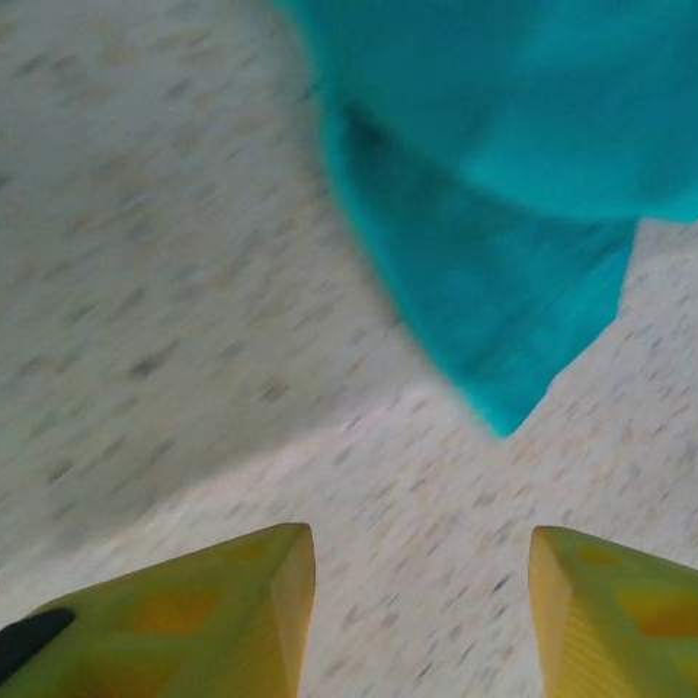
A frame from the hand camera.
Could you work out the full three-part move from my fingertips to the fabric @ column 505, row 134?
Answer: 0.6 inches right, 2.4 inches up and 1.6 inches forward
